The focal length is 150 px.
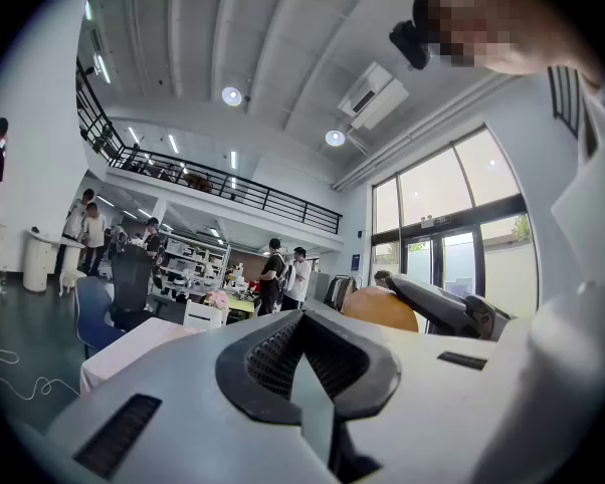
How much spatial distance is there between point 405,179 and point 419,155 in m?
0.727

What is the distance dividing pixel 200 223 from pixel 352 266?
207.21 inches

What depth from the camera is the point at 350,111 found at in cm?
285.7

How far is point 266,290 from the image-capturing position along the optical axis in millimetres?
2158

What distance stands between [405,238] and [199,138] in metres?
6.770

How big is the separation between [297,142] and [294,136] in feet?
0.798

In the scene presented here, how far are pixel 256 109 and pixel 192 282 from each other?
5.284m

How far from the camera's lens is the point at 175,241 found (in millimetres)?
2917

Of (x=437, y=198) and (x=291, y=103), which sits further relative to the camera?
(x=291, y=103)

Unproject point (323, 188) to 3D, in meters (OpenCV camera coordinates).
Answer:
(0.725, -1.879, 5.091)

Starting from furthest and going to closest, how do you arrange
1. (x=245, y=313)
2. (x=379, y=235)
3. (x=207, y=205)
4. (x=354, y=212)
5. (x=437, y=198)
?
(x=354, y=212) → (x=379, y=235) → (x=207, y=205) → (x=437, y=198) → (x=245, y=313)

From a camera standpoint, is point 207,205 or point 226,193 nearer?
point 207,205

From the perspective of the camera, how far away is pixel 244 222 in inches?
141.81

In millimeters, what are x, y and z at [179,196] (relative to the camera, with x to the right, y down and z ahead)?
(-2956, -1093, 2948)

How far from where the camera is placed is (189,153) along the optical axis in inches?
178.48

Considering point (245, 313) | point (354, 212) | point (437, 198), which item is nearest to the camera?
point (245, 313)

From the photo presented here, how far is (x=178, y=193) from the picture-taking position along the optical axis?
2925 mm

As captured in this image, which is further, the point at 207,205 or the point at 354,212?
the point at 354,212

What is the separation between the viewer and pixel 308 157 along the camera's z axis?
481.2cm

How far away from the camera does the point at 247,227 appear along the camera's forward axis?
4.089m

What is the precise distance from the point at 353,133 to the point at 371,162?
101.0 centimetres

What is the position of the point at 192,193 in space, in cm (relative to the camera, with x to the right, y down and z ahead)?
(-261.7, -115.6, 303.0)

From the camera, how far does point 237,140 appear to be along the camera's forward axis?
12.683 ft
